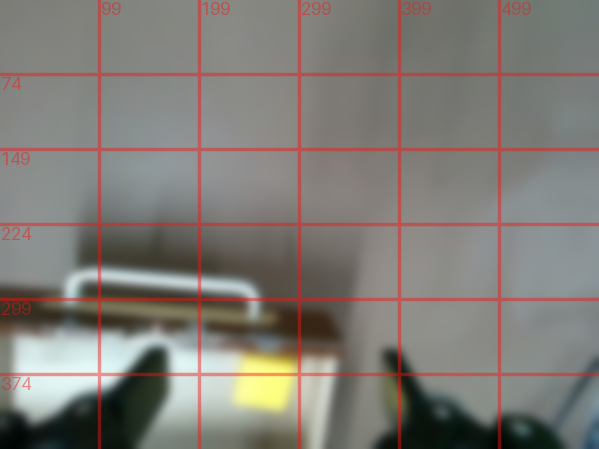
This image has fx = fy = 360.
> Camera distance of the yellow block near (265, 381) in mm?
about 329 mm
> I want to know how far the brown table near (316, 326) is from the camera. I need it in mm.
about 327 mm
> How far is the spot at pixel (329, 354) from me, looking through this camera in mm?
about 295 mm
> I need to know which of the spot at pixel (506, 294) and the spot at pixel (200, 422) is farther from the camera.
the spot at pixel (506, 294)
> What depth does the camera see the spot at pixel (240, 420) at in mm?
about 377 mm
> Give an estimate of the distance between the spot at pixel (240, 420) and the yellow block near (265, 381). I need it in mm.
about 84 mm
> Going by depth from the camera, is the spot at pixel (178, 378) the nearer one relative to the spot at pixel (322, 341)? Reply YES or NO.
NO
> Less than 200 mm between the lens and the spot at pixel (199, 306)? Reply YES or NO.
NO
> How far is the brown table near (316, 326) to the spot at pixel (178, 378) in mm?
about 153 mm
